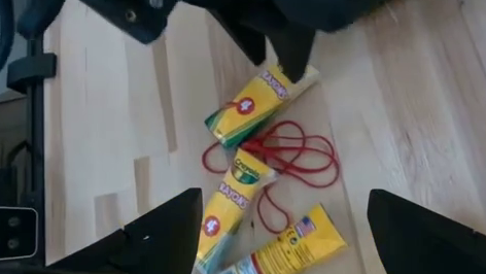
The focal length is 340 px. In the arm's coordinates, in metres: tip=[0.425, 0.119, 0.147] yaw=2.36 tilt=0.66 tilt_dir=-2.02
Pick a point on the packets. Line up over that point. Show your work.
Packets: at (235, 210)
Spot straight below the gripper: (316, 218)
Gap right in the picture: about -0.059 m
Gap up in the picture: about 0.007 m
Picture right, in the arm's axes = (cos(yaw), sin(yaw)) = (cos(2.36), sin(2.36)) = (-0.710, 0.704)
Picture up, in the arm's axes = (-sin(yaw), cos(yaw)) = (-0.704, -0.710)
Move = gap right * picture right + gap up * picture up = -0.059 * (-0.710, 0.704) + 0.007 * (-0.704, -0.710) = (0.037, -0.047) m
New position = tip + move = (0.425, 0.119) + (0.037, -0.047) = (0.462, 0.072) m
Distance to move = sqrt(0.037^2 + (-0.047)^2) = 0.060 m
Lined up before the move (within 0.02 m)? 0.060 >= 0.02, so no
